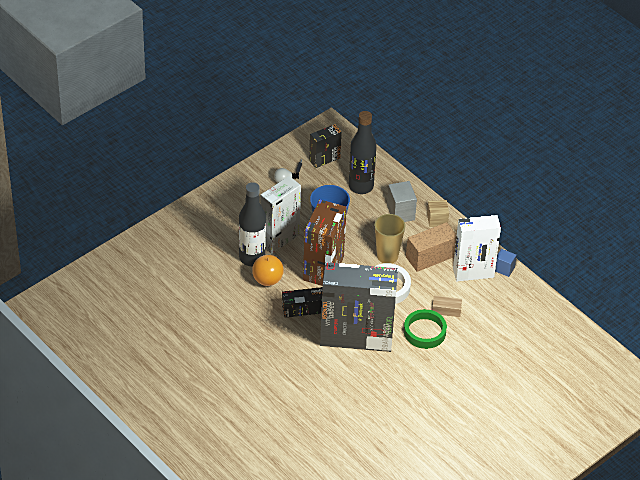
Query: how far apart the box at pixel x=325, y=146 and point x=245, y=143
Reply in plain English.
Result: The box at pixel x=325, y=146 and point x=245, y=143 sit about 4.7 ft from each other.
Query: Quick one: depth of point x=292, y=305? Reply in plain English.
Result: In camera coordinates, point x=292, y=305 has a depth of 15.4 ft.
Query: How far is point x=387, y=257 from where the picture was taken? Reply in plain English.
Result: From the viewpoint of this photo, point x=387, y=257 is 15.8 ft away.
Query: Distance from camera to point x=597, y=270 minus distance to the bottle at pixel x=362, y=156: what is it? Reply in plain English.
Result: The depth gap between the bottle at pixel x=362, y=156 and the farther point x=597, y=270 is 4.0 ft.
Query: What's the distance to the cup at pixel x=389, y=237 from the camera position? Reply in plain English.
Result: As far as I can tell, the cup at pixel x=389, y=237 is 15.6 ft from the camera.
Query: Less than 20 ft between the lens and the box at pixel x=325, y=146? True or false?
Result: true
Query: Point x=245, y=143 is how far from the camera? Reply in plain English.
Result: The estimated depth of point x=245, y=143 from the camera is 21.0 ft.
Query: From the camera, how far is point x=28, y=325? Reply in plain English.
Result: The camera is separated from point x=28, y=325 by 15.4 ft.
